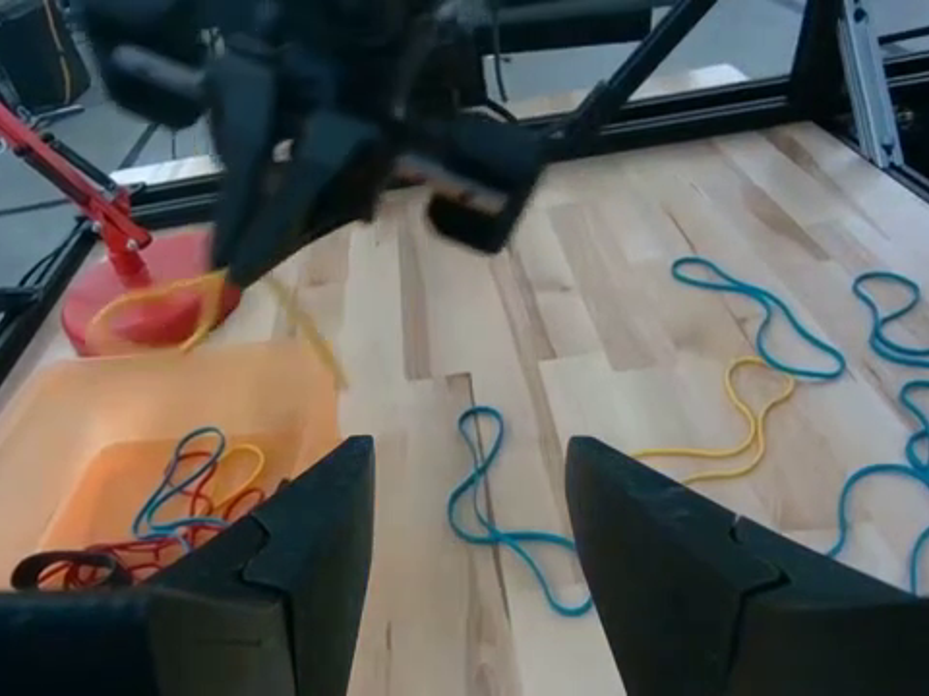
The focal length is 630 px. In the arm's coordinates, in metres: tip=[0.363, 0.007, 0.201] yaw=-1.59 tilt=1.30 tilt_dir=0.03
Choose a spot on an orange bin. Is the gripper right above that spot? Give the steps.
Orange bin: pixel (47, 492)
Where the gripper would land: below the image
Gap right in the image ~ -0.270 m
Gap up in the image ~ 0.184 m
Image right, in the arm's axes = (cos(yaw), sin(yaw)) = (cos(-1.59), sin(-1.59)) = (-0.019, -1.000)
Image up, in the arm's axes = (-sin(yaw), cos(yaw)) = (1.000, -0.019)
Move = gap right * image right + gap up * image up = -0.270 * (-0.019, -1.000) + 0.184 * (1.000, -0.019) = (0.189, 0.267) m
Goal = tip + move = (0.363, 0.007) + (0.189, 0.267) = (0.552, 0.274) m
Distance to move = sqrt(0.189**2 + 0.267**2) = 0.327 m
Lined up (within 0.02 m)? 0.327 >= 0.02, so no
